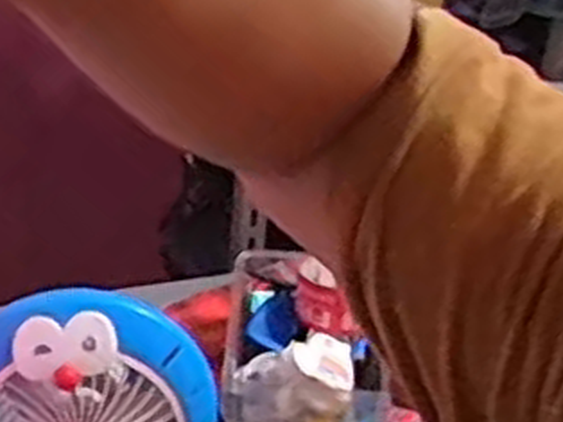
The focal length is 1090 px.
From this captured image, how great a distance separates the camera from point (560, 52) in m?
1.652

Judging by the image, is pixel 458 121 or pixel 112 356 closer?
pixel 458 121

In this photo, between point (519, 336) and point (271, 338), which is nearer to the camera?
point (519, 336)

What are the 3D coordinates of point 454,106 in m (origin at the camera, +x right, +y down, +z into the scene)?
(0.057, -0.034, 0.355)

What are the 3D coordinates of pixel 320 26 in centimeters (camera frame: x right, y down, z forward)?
(1.2, -6.0, 34.9)

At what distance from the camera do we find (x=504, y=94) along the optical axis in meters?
0.363

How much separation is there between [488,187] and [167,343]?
0.648 metres

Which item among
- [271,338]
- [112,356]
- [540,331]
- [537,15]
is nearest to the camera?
[540,331]

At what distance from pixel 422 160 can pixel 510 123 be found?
36 mm

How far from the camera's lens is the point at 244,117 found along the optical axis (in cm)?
35.5

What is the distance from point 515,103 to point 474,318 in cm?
7.4

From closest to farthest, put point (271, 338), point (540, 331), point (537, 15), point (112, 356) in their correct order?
1. point (540, 331)
2. point (112, 356)
3. point (271, 338)
4. point (537, 15)

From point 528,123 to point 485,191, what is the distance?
33 mm

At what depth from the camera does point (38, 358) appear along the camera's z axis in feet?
3.041

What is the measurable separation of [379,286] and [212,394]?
64.0 cm

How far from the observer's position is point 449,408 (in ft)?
1.183

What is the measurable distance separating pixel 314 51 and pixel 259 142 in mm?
37

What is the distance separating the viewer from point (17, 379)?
36.95 inches

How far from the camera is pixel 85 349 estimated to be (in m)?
0.930

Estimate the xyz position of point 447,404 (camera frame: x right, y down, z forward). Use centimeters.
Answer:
(5.4, 6.3, 36.0)

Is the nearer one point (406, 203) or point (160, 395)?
point (406, 203)

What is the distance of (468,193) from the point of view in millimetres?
337

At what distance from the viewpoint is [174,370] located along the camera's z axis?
956 millimetres
